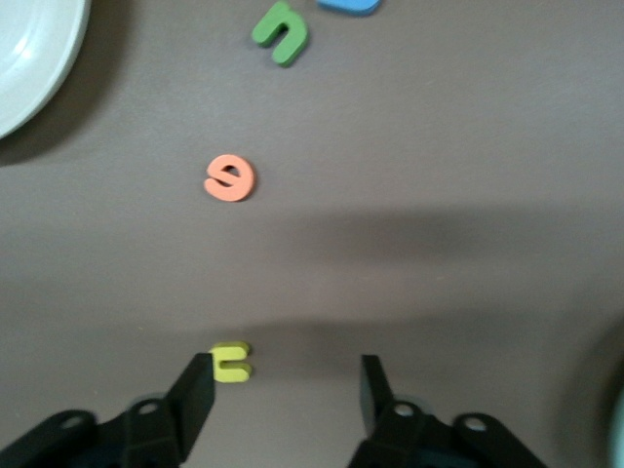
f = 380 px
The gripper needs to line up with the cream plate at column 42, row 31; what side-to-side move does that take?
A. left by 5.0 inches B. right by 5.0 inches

A.

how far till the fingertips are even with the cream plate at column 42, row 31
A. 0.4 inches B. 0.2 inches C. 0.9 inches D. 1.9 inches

D.

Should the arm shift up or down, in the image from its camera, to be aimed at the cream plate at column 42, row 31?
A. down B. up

B.

